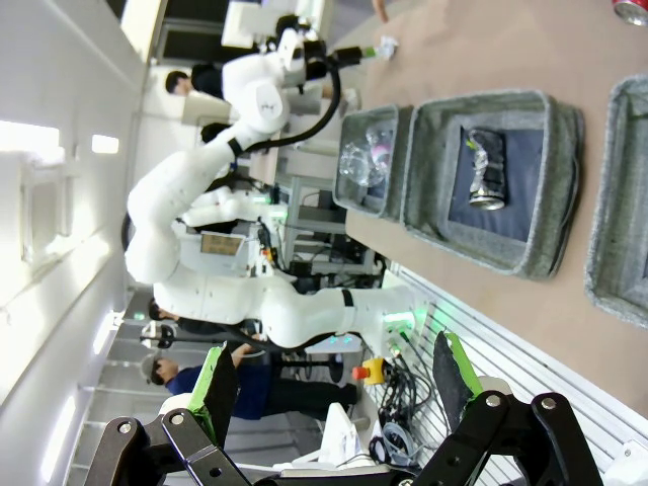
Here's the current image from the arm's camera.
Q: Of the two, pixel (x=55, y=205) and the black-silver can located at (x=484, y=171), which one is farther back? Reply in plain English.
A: Of pixel (x=55, y=205) and the black-silver can located at (x=484, y=171), the one with the larger depth is pixel (x=55, y=205).
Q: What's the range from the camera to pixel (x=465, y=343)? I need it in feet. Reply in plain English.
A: Relative to the camera, pixel (x=465, y=343) sits at a depth of 2.5 feet.
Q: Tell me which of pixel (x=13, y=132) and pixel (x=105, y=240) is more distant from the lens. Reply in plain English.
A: Of pixel (x=13, y=132) and pixel (x=105, y=240), the one farther from the camera is pixel (x=105, y=240).
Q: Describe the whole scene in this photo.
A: The view is turned sideways and shows a white robot arm beside a brown table in a lab or workshop, with several people in the background. Grey fabric bins sit on the table, one holding a crushed can and another holding clear plastic items. Black gripper fingers with green tips reach in from the edge of the photo.
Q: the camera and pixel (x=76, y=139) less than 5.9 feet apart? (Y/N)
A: N
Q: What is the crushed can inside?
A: The crushed can is inside a grey fabric bin.
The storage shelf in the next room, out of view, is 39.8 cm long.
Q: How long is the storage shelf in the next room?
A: The storage shelf in the next room is 39.8 cm long.
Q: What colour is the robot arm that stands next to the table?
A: The robot arm is white.
